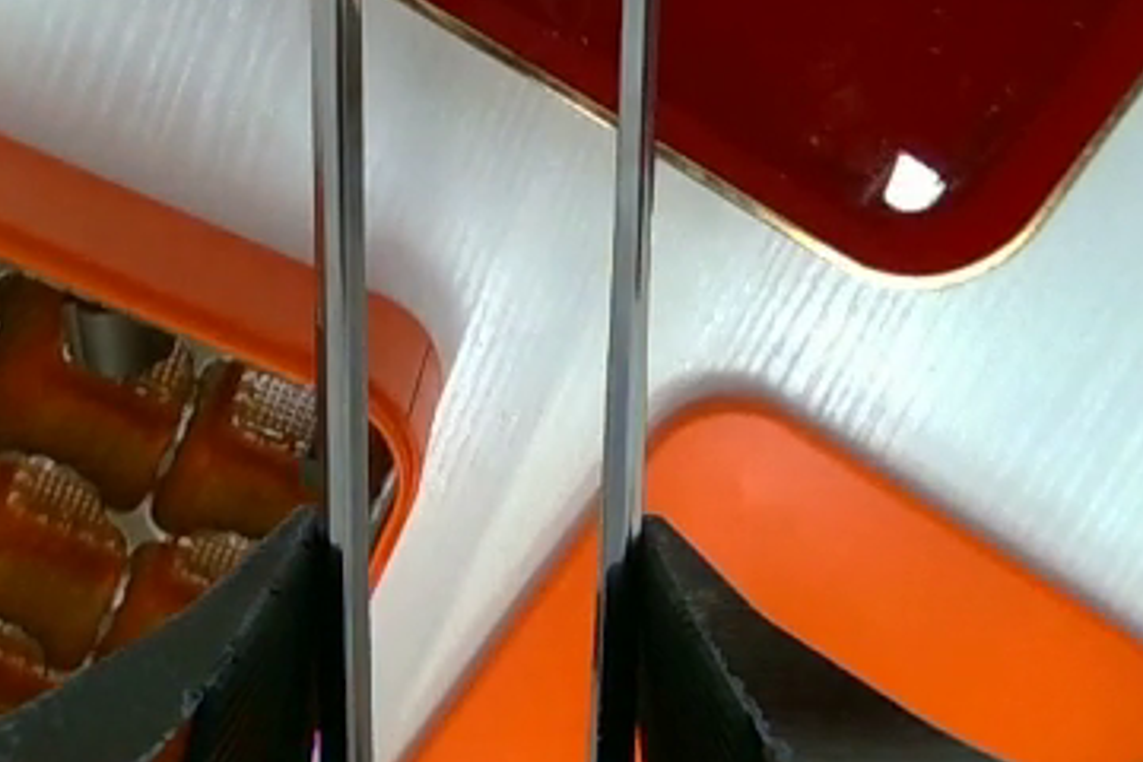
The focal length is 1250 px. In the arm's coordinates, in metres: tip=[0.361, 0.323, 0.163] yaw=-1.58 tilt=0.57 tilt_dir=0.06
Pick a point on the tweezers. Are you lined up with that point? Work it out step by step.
Tweezers: at (344, 741)
Where the gripper would land: (516, 277)
Gap right in the image ≈ -0.014 m
Gap up in the image ≈ -0.016 m
Image right, in the arm's axes = (cos(yaw), sin(yaw)) = (cos(-1.58), sin(-1.58)) = (-0.009, -1.000)
Image up, in the arm's axes = (-sin(yaw), cos(yaw)) = (1.000, -0.009)
Move = gap right × image right + gap up × image up = -0.014 × (-0.009, -1.000) + (-0.016) × (1.000, -0.009) = (-0.016, 0.014) m
New position = tip + move = (0.361, 0.323) + (-0.016, 0.014) = (0.345, 0.337) m
Length of the move = √((-0.016)² + 0.014²) = 0.021 m
Lined up (within 0.02 m)? 0.021 ≥ 0.02, so no
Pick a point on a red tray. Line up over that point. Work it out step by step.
Red tray: at (881, 4)
Where the gripper would land: (516, 277)
Gap right in the image ≈ 0.075 m
Gap up in the image ≈ 0.061 m
Image right, in the arm's axes = (cos(yaw), sin(yaw)) = (cos(-1.58), sin(-1.58)) = (-0.009, -1.000)
Image up, in the arm's axes = (-sin(yaw), cos(yaw)) = (1.000, -0.009)
Move = gap right × image right + gap up × image up = 0.075 × (-0.009, -1.000) + 0.061 × (1.000, -0.009) = (0.060, -0.076) m
New position = tip + move = (0.361, 0.323) + (0.060, -0.076) = (0.421, 0.247) m
Length of the move = √(0.060² + (-0.076)²) = 0.097 m
Lined up to begin with (within 0.02 m)? 0.097 ≥ 0.02, so no
